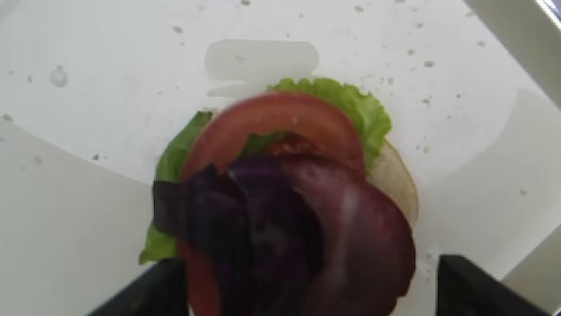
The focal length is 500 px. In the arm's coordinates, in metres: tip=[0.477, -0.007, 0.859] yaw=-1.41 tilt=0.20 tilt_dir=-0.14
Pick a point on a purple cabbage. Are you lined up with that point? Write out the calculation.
Purple cabbage: at (289, 251)
Going straight down, the gripper lands at: (309, 267)
Error right in the image: about -0.005 m
Error up in the image: about 0.005 m
Image right, in the arm's axes = (cos(yaw), sin(yaw)) = (cos(-1.41), sin(-1.41)) = (0.160, -0.987)
Image up, in the arm's axes = (-sin(yaw), cos(yaw)) = (0.987, 0.160)
Move = error right * image right + error up * image up = -0.005 * (0.160, -0.987) + 0.005 * (0.987, 0.160) = (0.004, 0.006) m
New position = tip + move = (0.477, -0.007) + (0.004, 0.006) = (0.481, -0.001) m
Distance to move = sqrt(0.004^2 + 0.006^2) = 0.007 m
Lined up (within 0.02 m)? 0.007 < 0.02, so yes
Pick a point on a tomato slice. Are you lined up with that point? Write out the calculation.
Tomato slice: at (271, 127)
Going straight down, the gripper lands at: (309, 267)
Error right in the image: about -0.009 m
Error up in the image: about 0.036 m
Image right, in the arm's axes = (cos(yaw), sin(yaw)) = (cos(-1.41), sin(-1.41)) = (0.160, -0.987)
Image up, in the arm's axes = (-sin(yaw), cos(yaw)) = (0.987, 0.160)
Move = error right * image right + error up * image up = -0.009 * (0.160, -0.987) + 0.036 * (0.987, 0.160) = (0.034, 0.015) m
New position = tip + move = (0.477, -0.007) + (0.034, 0.015) = (0.511, 0.008) m
Distance to move = sqrt(0.034^2 + 0.015^2) = 0.037 m
Lined up (within 0.02 m)? 0.037 >= 0.02, so no
